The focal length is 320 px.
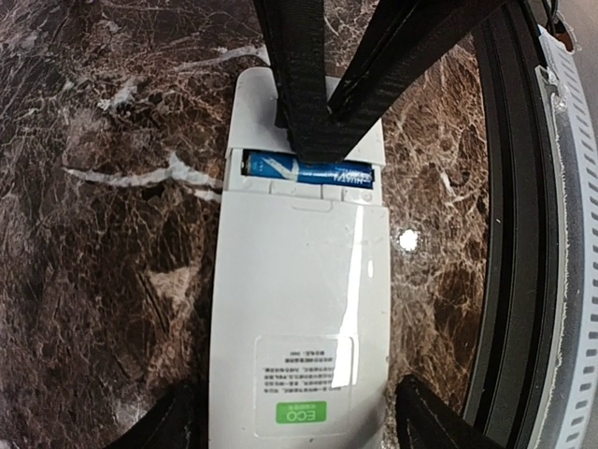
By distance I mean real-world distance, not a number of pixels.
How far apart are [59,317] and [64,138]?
70 mm

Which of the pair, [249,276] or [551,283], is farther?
[551,283]

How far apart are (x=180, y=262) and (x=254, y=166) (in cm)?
4.1

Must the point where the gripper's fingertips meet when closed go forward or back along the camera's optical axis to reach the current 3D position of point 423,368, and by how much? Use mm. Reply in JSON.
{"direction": "forward", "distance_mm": 18}

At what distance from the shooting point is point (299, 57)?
0.220 feet

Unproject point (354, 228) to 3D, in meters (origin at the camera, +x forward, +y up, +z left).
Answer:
(0.099, -0.001, -0.020)

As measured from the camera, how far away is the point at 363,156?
4.17 inches

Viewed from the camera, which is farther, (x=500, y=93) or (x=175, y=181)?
(x=500, y=93)

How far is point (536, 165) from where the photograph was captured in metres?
0.143

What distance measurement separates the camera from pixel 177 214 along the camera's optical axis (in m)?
0.107

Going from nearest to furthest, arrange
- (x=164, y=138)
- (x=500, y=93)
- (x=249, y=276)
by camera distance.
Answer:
(x=249, y=276)
(x=164, y=138)
(x=500, y=93)

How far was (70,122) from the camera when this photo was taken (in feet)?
0.348

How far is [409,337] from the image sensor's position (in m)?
0.112

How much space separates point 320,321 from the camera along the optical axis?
0.296 feet

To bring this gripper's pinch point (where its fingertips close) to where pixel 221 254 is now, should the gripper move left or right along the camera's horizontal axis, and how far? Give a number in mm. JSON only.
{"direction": "left", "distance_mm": 22}

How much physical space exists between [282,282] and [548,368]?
0.152 meters

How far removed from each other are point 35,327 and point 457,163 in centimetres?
18.9

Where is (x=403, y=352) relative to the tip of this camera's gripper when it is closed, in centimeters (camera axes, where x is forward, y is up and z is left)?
(1.8, 0.6, -4.0)

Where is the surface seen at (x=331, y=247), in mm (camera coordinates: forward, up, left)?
(96, -7, -12)

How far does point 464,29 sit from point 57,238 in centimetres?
14.6

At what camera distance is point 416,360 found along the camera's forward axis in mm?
111

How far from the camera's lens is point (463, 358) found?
114 mm

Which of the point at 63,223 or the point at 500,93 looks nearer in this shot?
the point at 63,223

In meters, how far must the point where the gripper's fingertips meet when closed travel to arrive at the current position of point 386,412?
0.029

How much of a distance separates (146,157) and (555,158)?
218mm

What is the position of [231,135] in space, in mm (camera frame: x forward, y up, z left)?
(100, 29, 19)

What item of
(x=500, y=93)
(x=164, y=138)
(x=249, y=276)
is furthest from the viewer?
(x=500, y=93)
